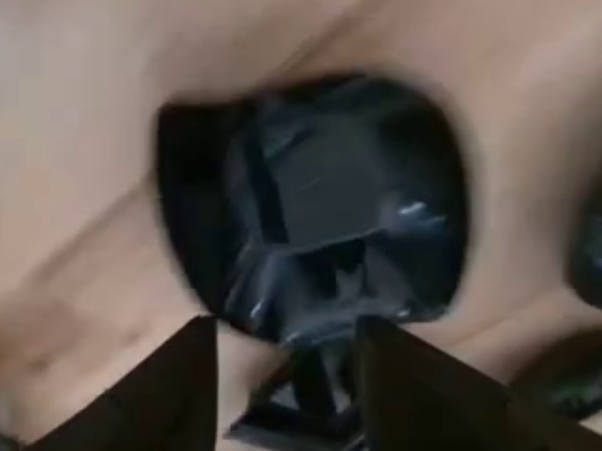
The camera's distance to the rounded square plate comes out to one hundred sixty-three millimetres.
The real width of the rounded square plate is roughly eighty-one millimetres.
